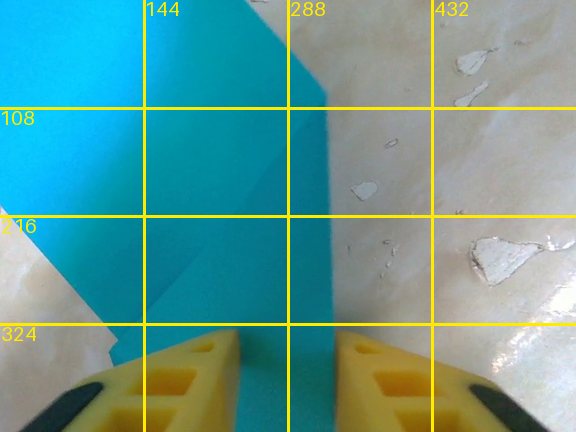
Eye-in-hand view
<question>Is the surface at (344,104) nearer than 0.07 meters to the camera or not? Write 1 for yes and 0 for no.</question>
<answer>0</answer>
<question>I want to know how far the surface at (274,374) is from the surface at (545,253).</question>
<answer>It comes to 0.081 meters.</answer>
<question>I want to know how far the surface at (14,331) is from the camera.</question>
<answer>Close to 0.162 meters.</answer>
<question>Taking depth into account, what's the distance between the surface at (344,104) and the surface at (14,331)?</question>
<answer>Best guess: 0.176 meters.</answer>
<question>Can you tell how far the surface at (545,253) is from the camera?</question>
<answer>Looks like 0.096 meters.</answer>
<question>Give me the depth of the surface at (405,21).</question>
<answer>The camera is 0.108 meters from the surface at (405,21).</answer>
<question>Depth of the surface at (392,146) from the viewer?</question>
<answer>Maybe 0.109 meters.</answer>
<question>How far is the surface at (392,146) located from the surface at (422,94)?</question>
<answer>Around 0.017 meters.</answer>
